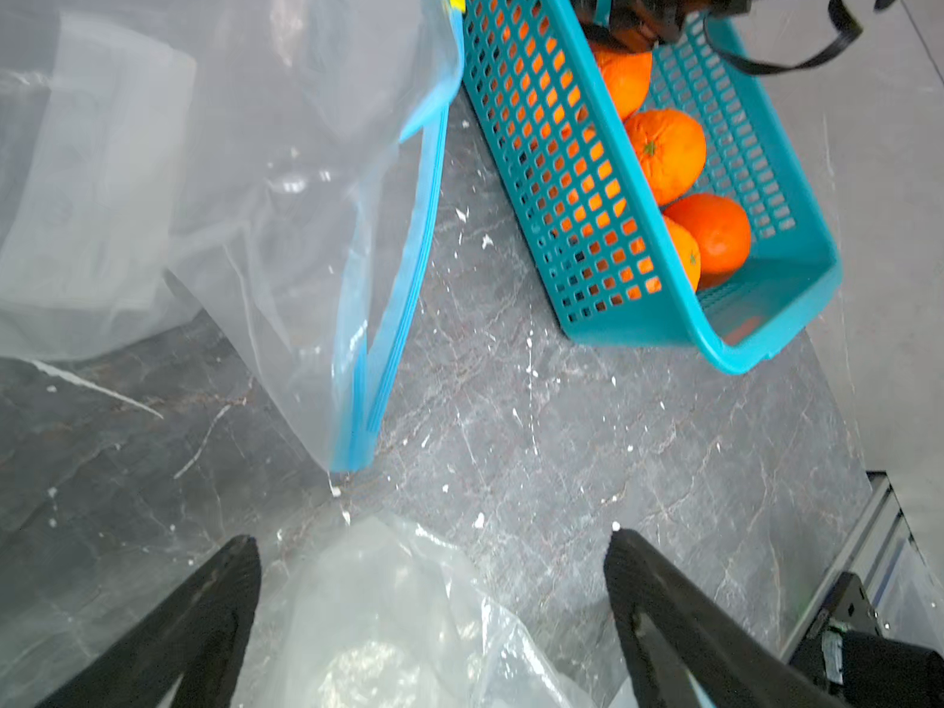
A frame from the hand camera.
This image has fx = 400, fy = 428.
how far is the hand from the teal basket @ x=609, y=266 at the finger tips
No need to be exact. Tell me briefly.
About 8 inches.
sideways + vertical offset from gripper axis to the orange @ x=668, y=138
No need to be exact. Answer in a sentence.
The gripper should go 7 inches to the right and 3 inches up.
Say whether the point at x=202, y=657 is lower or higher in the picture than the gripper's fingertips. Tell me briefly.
The point at x=202, y=657 is lower in the picture.
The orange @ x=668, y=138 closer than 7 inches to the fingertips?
No
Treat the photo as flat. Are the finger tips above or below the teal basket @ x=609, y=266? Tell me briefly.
In the photo, the finger tips are below the teal basket @ x=609, y=266.
